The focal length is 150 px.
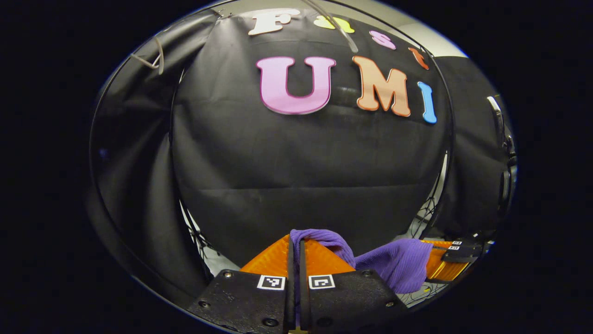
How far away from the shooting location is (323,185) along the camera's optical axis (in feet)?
1.659

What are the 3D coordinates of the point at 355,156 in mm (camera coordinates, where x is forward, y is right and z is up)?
(505, 214, 54)

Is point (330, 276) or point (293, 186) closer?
point (330, 276)

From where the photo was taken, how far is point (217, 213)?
0.466 m

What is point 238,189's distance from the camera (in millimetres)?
462

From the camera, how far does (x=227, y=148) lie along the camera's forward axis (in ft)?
1.455

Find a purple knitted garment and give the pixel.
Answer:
(398,266)

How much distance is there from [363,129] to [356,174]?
7.53 inches

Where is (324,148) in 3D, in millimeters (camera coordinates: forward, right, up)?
(494, 95, 82)

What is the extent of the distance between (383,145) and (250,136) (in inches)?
19.48

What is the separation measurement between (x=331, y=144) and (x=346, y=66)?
0.377 m

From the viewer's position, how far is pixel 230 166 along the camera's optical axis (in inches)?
17.74

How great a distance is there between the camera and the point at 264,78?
43.6 cm

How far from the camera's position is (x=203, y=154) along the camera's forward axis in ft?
1.409

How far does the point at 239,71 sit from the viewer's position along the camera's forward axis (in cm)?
41.7

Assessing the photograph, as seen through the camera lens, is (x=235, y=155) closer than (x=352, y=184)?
Yes

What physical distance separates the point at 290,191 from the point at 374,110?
1.523 feet

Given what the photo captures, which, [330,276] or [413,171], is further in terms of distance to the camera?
[413,171]
